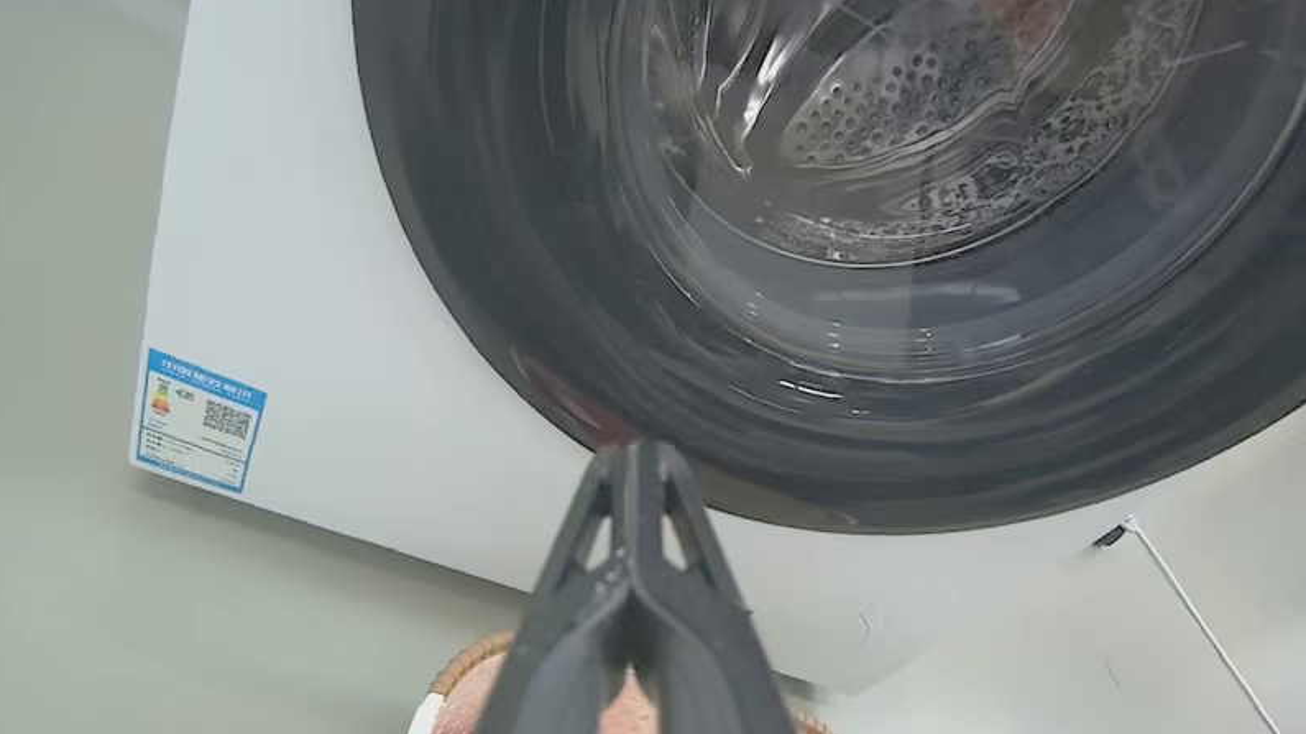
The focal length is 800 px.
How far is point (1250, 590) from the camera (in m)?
1.489
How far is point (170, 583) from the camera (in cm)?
52.0
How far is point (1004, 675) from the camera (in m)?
0.932
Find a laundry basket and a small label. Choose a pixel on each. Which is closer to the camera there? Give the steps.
Laundry basket: at (450, 706), depth ≈ 42.5 cm
Small label: at (202, 411), depth ≈ 48.8 cm
Compare the depths: 42.5 < 48.8
Closer to the camera: laundry basket
